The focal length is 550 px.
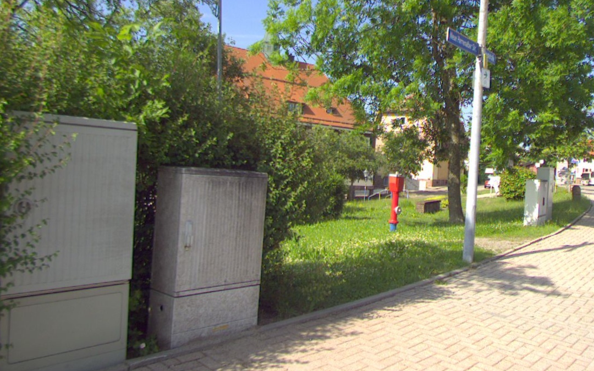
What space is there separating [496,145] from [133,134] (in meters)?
9.89

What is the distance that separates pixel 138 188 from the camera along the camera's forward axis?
3.88 metres

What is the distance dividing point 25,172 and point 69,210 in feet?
1.03

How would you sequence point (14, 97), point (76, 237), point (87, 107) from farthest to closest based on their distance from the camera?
1. point (87, 107)
2. point (76, 237)
3. point (14, 97)

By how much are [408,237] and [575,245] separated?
10.4 ft

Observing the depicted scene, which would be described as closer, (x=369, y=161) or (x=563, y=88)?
(x=563, y=88)

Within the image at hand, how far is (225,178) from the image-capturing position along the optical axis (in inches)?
159

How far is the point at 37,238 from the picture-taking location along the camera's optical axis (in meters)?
3.19

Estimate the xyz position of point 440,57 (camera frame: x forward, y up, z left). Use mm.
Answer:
(13750, 3187, -3702)

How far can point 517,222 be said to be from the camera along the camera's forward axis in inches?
560

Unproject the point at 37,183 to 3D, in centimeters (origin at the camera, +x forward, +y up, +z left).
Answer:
(319, 1, 145)

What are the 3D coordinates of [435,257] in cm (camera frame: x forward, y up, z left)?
(780, -100, -202)

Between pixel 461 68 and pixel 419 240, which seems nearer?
pixel 419 240

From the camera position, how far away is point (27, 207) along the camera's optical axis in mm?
3115

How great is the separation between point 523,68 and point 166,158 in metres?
9.36

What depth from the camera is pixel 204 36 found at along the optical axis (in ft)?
16.5

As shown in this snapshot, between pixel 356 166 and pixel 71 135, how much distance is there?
179ft

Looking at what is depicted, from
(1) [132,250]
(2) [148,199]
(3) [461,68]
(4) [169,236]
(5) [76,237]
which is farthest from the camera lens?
(3) [461,68]

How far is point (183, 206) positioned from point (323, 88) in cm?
954

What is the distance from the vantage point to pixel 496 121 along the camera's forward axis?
464 inches

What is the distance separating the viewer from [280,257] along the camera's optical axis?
8146mm

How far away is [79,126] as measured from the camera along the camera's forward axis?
330cm

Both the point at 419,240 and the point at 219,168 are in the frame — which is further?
the point at 419,240
